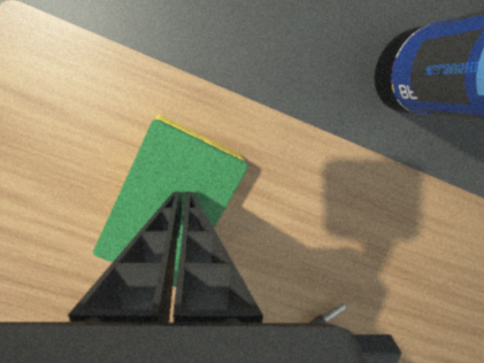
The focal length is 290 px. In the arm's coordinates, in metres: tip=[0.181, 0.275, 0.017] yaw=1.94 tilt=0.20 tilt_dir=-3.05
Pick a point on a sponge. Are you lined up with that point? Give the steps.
Sponge: at (168, 172)
Going straight down, the gripper lands at: (183, 199)
Error right in the image ~ -0.008 m
Error up in the image ~ 0.015 m
Image right, in the arm's axes = (cos(yaw), sin(yaw)) = (cos(1.94), sin(1.94)) = (-0.361, 0.933)
Image up, in the arm's axes = (-sin(yaw), cos(yaw)) = (-0.933, -0.361)
Move = error right * image right + error up * image up = -0.008 * (-0.361, 0.933) + 0.015 * (-0.933, -0.361) = (-0.011, -0.013) m
Goal = tip + move = (0.181, 0.275) + (-0.011, -0.013) = (0.170, 0.262) m
Length of the move = sqrt((-0.011)**2 + (-0.013)**2) = 0.017 m
Lined up (within 0.02 m)? 0.017 < 0.02, so yes
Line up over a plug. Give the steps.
Plug: at (329, 314)
Going straight down, the gripper lands at: (183, 199)
Error right in the image ~ 0.103 m
Error up in the image ~ -0.099 m
Image right, in the arm's axes = (cos(yaw), sin(yaw)) = (cos(1.94), sin(1.94)) = (-0.361, 0.933)
Image up, in the arm's axes = (-sin(yaw), cos(yaw)) = (-0.933, -0.361)
Move = error right * image right + error up * image up = 0.103 * (-0.361, 0.933) + (-0.099) * (-0.933, -0.361) = (0.055, 0.132) m
Goal = tip + move = (0.181, 0.275) + (0.055, 0.132) = (0.236, 0.407) m
Length of the move = sqrt(0.055**2 + 0.132**2) = 0.143 m
Lined up already (within 0.02 m)? 0.143 >= 0.02, so no
